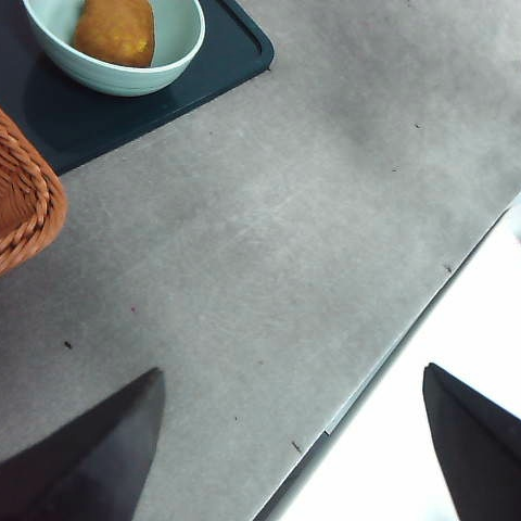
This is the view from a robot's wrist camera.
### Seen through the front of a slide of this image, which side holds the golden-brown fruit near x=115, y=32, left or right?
Left.

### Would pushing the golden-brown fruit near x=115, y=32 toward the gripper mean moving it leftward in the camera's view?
No.

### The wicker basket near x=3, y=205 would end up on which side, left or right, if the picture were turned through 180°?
Right.

